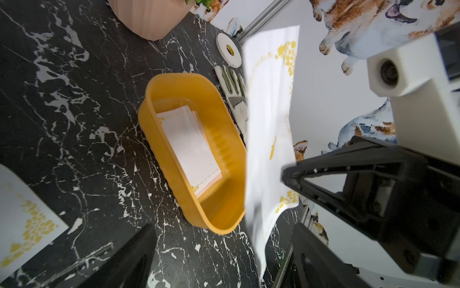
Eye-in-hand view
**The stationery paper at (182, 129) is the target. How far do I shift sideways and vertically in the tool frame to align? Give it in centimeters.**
7.4 centimeters to the left and 2.3 centimeters down

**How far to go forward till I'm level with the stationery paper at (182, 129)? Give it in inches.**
7.8 inches

